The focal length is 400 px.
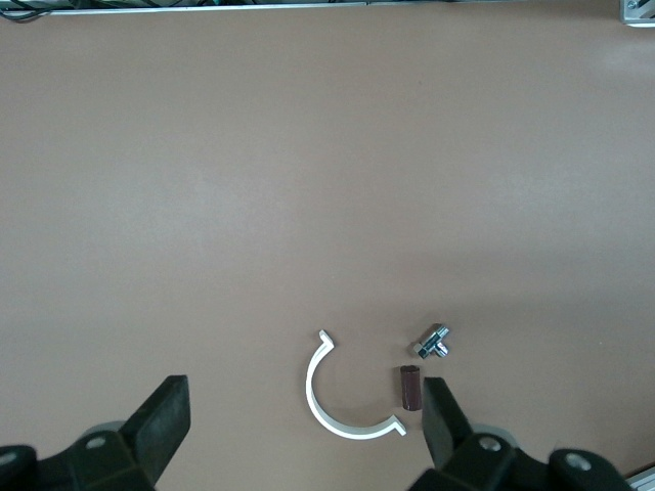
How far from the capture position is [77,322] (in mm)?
611

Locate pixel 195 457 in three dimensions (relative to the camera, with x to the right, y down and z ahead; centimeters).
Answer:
(-21.3, 32.8, 62.1)

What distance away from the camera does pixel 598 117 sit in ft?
1.951

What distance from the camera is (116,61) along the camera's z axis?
59.3 centimetres

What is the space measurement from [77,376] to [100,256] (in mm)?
194

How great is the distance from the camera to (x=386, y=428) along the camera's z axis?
598 mm

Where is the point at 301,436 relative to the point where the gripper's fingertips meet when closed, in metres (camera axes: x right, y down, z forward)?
(-0.036, 0.230, 0.455)

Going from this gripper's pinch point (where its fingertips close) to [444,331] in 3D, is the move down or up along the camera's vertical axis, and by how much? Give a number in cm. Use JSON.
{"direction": "down", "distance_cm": 6.0}

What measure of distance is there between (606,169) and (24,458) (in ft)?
2.381

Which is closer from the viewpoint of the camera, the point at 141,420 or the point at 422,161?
the point at 141,420

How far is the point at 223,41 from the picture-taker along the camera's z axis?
591 millimetres

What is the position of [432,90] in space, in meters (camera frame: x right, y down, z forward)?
(0.153, -0.240, 0.594)

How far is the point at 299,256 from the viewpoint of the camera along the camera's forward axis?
606 mm

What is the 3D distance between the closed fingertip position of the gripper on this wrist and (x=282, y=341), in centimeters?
45.9

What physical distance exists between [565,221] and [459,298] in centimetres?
20.0

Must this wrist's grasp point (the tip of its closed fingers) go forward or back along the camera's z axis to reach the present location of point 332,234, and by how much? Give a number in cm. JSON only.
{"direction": "forward", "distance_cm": 44.0}

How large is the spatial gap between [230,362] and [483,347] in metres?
0.392

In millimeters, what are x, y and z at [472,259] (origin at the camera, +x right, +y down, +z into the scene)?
(216, 14, 605)

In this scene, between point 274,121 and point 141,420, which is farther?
point 274,121

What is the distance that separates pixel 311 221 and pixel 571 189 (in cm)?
39.9

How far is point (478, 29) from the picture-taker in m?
0.589

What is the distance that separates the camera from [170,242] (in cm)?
60.5

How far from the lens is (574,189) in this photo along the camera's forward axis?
1.968 feet

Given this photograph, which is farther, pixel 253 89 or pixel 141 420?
pixel 253 89

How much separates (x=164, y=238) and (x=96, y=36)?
320mm
